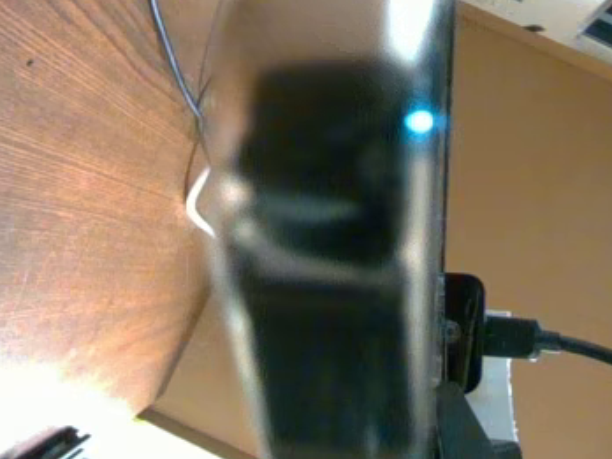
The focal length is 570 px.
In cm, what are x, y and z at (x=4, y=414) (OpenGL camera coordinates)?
(-21.1, -13.1, -45.4)

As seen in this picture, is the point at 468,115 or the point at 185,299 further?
the point at 468,115

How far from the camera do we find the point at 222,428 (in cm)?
94.5

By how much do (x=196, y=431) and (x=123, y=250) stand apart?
520 millimetres

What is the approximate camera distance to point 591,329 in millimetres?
844

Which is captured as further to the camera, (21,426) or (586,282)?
(586,282)

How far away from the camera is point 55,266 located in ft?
1.38

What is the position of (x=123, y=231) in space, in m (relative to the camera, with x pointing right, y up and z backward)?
(-0.145, -0.001, -0.499)

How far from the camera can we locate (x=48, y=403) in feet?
1.71

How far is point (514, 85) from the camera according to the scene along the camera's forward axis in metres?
0.92

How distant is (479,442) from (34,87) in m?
0.30

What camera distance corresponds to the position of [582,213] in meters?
0.87

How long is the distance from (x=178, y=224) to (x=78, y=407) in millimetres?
196

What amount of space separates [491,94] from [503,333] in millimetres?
795

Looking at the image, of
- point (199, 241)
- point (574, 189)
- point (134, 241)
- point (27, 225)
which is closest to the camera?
point (27, 225)

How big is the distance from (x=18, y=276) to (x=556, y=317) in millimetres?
741

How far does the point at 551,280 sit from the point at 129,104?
2.286 ft

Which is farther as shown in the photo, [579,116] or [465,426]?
[579,116]

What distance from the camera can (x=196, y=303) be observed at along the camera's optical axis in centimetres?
86.6

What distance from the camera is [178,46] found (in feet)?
1.42

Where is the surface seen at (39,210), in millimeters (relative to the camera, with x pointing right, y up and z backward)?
(-154, 12, -367)

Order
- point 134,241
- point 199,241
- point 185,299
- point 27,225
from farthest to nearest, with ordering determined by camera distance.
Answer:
point 185,299, point 199,241, point 134,241, point 27,225

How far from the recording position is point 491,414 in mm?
194
